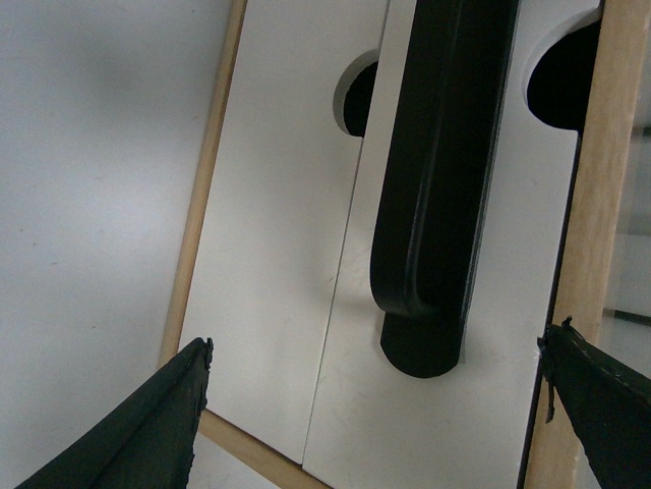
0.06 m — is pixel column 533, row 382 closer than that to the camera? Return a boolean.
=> false
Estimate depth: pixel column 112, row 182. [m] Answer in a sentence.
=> It's about 0.213 m away.
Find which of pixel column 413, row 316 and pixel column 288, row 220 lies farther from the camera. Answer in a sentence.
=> Pixel column 288, row 220 lies farther out.
